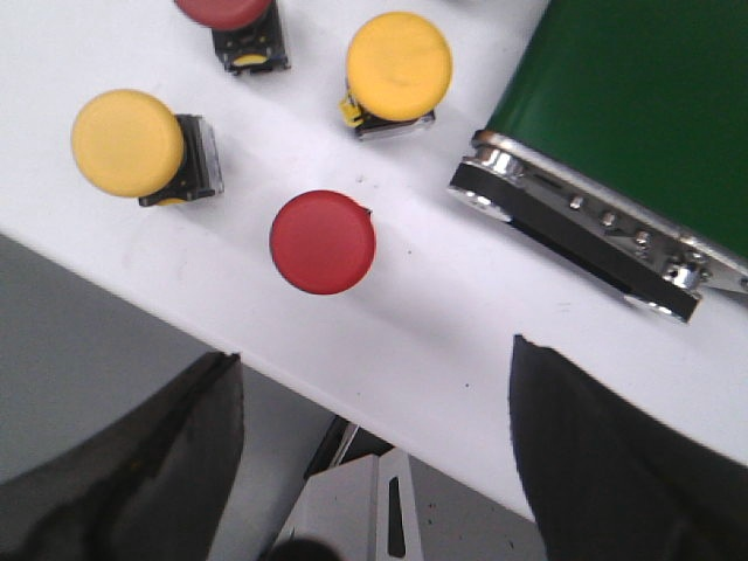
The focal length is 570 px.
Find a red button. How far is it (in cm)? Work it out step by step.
Pixel: (324, 242)
Endpoints: (269, 242), (375, 242)
Size in pixels = 375 − 269 = 106 px
True size ≈ 3.8 cm
Distance from the camera = focal length × true size ÷ size in pixels = 570 × 3.8 ÷ 106 = 20.4 cm
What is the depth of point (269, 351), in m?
0.281
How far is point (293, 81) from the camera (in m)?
0.276
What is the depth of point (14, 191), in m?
0.274
